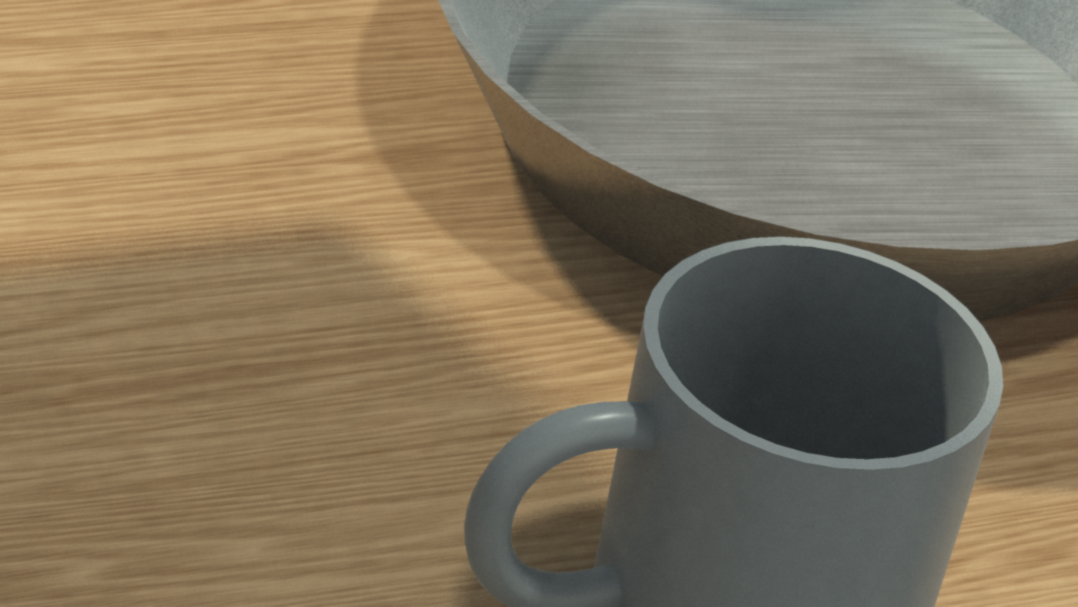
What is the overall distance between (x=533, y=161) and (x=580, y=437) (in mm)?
184

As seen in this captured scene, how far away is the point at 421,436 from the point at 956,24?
274mm

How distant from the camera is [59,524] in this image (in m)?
0.565

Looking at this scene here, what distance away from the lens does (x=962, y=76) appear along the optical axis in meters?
0.764

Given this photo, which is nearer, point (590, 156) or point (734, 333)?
point (734, 333)

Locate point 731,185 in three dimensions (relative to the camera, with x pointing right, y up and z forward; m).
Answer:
(0.055, 0.034, 0.701)

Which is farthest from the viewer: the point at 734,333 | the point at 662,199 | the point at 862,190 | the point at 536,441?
the point at 862,190

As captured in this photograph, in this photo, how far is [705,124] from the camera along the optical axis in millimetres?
724

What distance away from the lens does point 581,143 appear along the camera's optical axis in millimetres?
634

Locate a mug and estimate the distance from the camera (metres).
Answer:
[741, 494], 0.497 metres

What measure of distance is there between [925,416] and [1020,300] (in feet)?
0.414

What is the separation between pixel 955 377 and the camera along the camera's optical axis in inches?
21.17

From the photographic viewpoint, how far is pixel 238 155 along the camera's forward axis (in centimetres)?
68.8

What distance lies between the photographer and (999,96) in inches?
29.83

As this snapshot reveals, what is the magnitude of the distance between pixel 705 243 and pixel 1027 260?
83mm

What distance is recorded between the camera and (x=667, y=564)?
52.0 centimetres

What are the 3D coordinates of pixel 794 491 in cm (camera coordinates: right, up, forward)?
(5.1, -3.7, 49.2)

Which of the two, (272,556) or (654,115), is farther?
(654,115)
